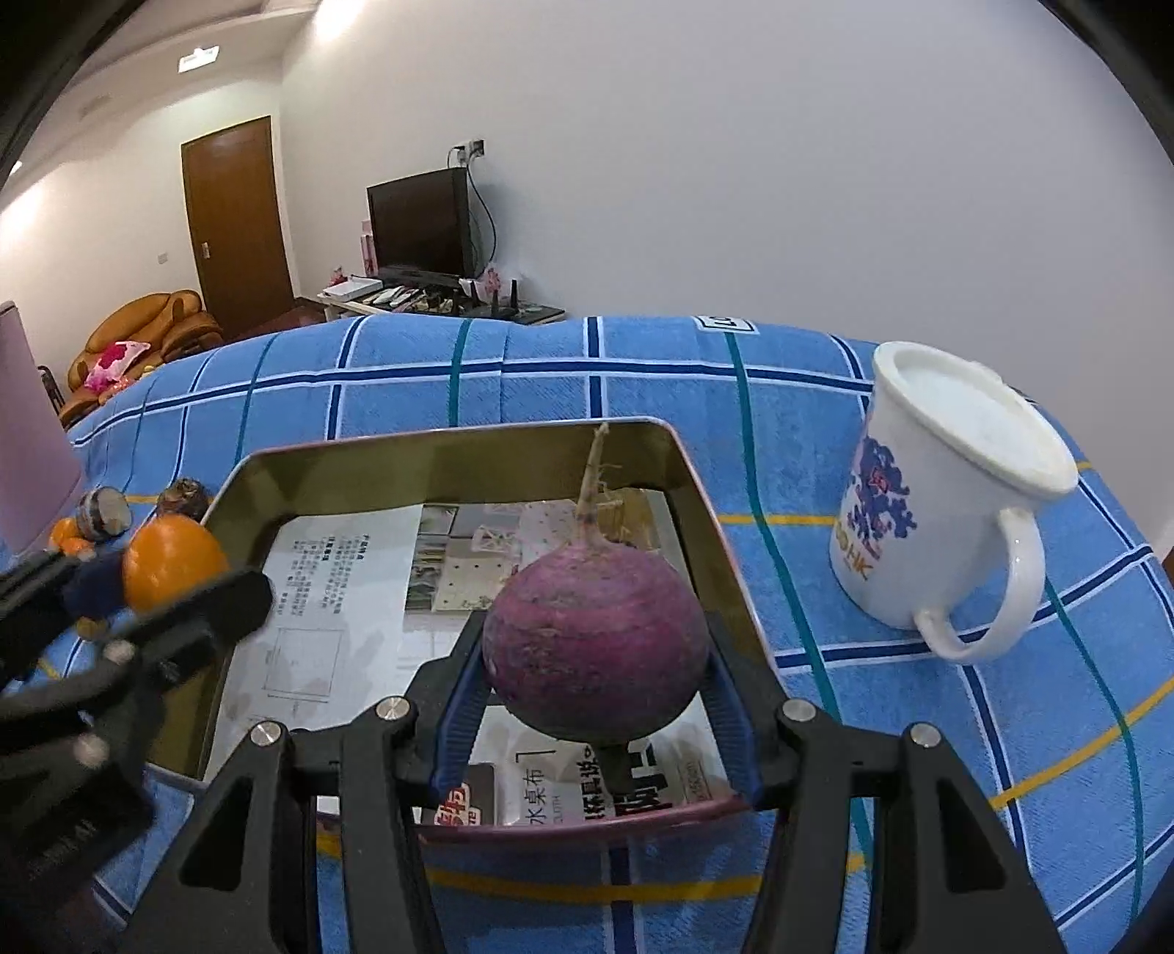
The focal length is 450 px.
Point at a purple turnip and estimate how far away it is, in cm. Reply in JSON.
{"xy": [596, 637], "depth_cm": 8.3}
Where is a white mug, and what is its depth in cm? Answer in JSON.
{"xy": [955, 465], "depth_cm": 10.7}
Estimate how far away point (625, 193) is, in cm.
106.0
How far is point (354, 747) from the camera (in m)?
0.062
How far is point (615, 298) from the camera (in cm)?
129.3
